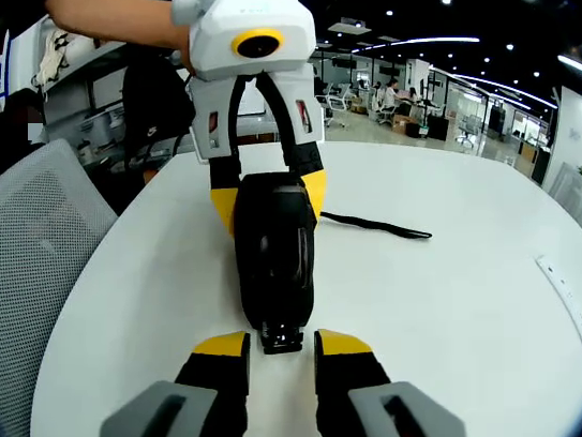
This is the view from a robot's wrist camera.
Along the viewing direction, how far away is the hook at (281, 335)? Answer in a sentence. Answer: From the lens, the hook at (281, 335) is about 12.1cm away.
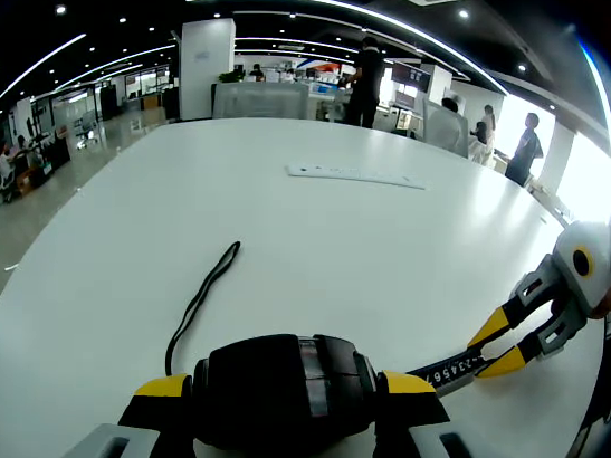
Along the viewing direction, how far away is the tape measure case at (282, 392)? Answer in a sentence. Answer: From the lens, the tape measure case at (282, 392) is about 6.4cm away.
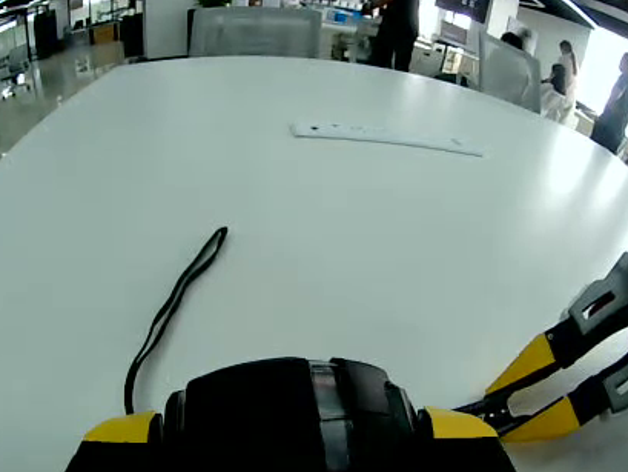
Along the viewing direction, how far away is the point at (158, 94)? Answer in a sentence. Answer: From the lens, the point at (158, 94) is about 48.9cm away.
